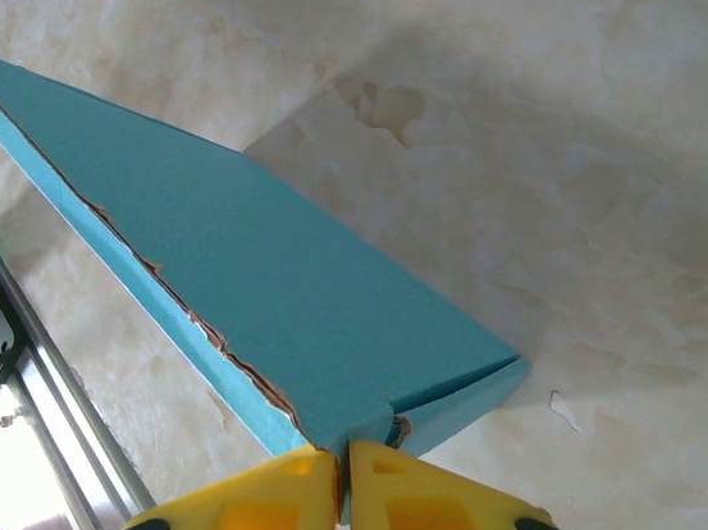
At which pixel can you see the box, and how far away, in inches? (265,273), 5.9 inches
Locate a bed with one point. Not visible.
